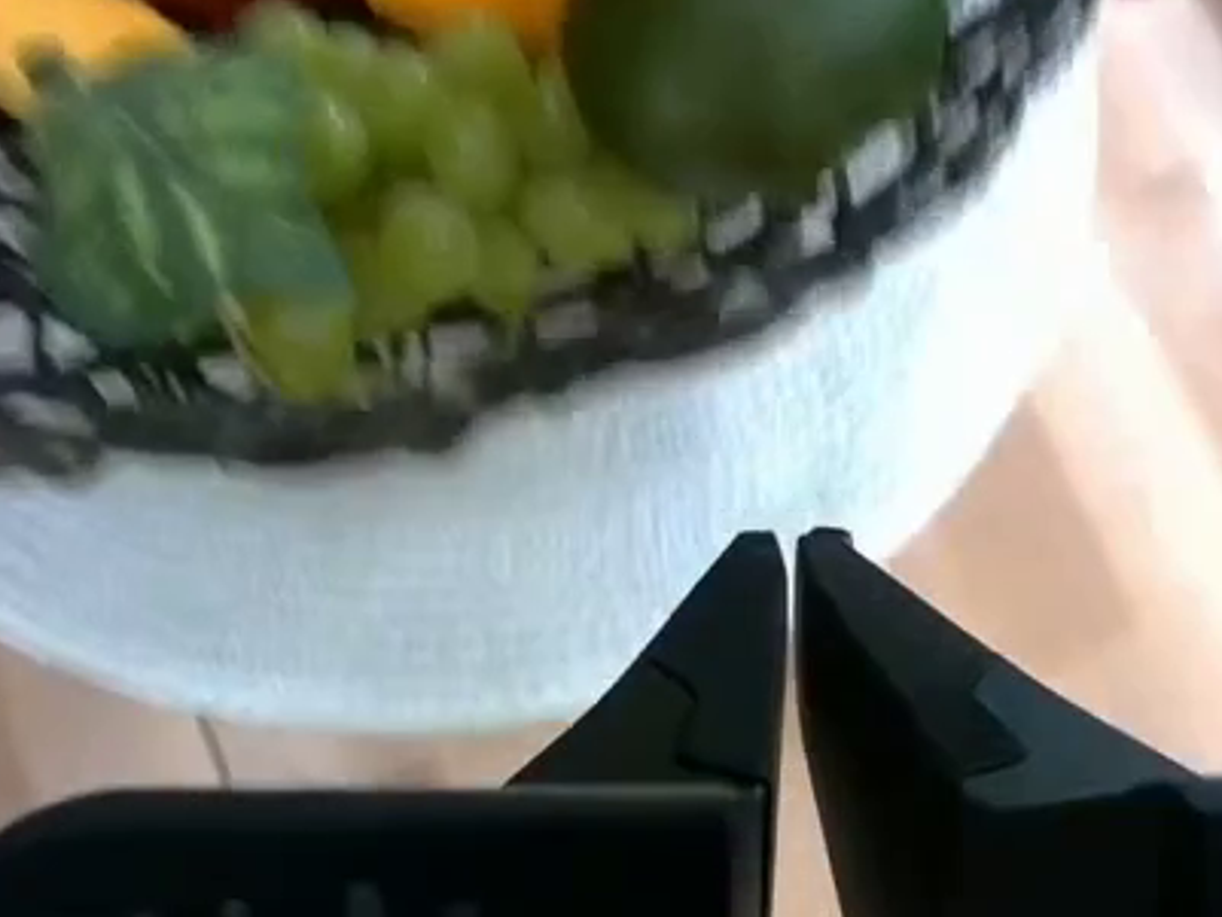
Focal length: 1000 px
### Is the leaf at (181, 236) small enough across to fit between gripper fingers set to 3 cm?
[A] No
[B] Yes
A

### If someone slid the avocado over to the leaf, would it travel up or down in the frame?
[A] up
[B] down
B

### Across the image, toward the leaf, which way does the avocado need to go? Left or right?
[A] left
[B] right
A

